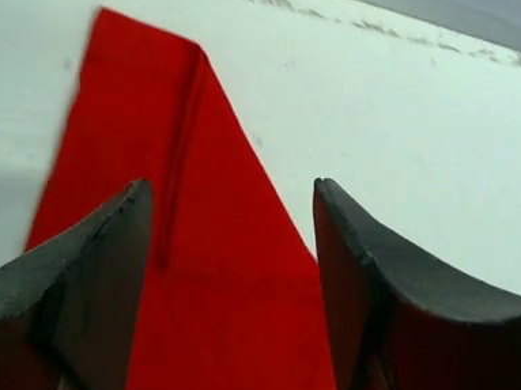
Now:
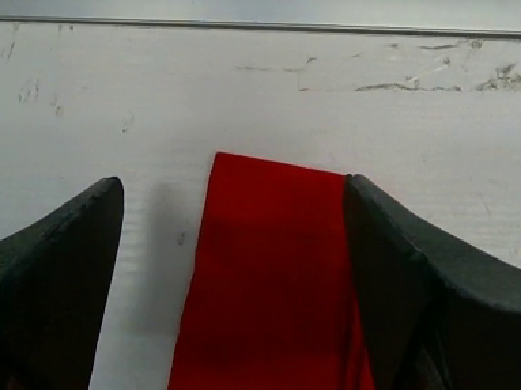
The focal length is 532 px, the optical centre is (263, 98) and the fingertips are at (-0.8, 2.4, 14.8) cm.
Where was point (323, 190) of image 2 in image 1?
[176, 48]
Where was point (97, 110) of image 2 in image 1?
out of view
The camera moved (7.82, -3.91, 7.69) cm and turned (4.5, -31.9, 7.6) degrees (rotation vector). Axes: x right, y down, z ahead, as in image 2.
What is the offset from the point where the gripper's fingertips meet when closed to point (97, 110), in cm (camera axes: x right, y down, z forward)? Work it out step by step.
In image 1: out of view, so can't triangulate
Depth by eye: about 18.4 cm
Right of the camera = (x - centre x) * depth / focal length = (97 - 263) * 18.4 / 532 = -5.7 cm
Down from the camera = (y - centre y) * depth / focal length = (110 - 98) * 18.4 / 532 = 0.4 cm
Offset = (right, down, depth) - fingertips = (-5.7, 0.4, 18.4) - (-0.8, 2.4, 14.8) = (-4.9, -2.0, 3.6) cm
Between the fingers? no
